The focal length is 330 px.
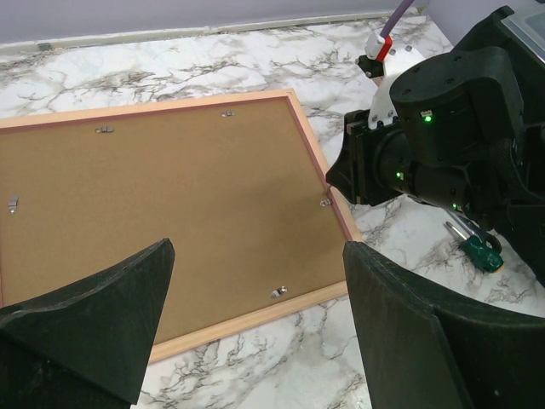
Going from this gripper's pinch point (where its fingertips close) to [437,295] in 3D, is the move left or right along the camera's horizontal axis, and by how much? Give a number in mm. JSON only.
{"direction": "right", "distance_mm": 48}

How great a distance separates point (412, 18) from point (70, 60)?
0.722 meters

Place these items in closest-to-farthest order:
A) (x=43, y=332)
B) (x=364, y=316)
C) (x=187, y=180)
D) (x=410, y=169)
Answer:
(x=43, y=332)
(x=364, y=316)
(x=410, y=169)
(x=187, y=180)

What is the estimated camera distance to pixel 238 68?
0.570 meters

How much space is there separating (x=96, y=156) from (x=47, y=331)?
422 mm

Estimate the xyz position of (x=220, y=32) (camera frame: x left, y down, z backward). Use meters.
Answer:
(0.099, -0.319, -0.601)

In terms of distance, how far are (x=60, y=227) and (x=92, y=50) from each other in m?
0.299

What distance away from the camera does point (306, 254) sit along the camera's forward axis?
44.3 centimetres

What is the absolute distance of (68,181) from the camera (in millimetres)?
410

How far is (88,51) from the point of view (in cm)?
51.3

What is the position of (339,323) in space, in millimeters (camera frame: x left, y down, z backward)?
(-82, 146, -424)

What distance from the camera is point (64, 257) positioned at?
0.373 meters

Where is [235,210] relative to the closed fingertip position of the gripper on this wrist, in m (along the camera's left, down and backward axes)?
(0.046, -0.017, -0.296)

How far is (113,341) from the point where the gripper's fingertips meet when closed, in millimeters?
70

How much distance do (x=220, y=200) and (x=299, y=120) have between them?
188mm

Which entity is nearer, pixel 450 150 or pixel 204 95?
pixel 450 150

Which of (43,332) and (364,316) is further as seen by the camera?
(364,316)

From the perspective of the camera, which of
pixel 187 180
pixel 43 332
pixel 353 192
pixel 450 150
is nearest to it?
pixel 43 332

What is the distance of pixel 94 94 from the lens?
18.99 inches

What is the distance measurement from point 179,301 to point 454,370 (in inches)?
14.06

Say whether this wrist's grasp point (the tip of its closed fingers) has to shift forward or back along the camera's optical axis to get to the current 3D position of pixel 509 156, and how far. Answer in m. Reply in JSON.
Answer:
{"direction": "forward", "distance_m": 0.067}

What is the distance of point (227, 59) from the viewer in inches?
22.62

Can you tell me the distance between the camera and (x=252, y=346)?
0.387 metres

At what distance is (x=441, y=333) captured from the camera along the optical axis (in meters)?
0.066

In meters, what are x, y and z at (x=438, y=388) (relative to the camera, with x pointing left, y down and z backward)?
(-0.034, 0.038, -0.070)

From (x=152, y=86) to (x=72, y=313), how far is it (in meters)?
0.506

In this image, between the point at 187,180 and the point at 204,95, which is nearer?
the point at 187,180
